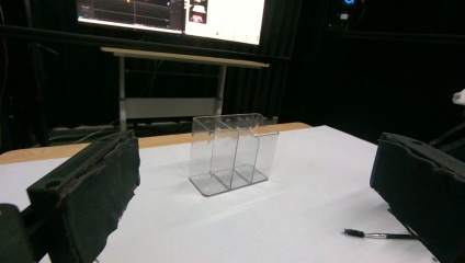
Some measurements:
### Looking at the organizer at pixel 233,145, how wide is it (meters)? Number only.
0.133

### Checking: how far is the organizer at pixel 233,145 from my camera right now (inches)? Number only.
13.1

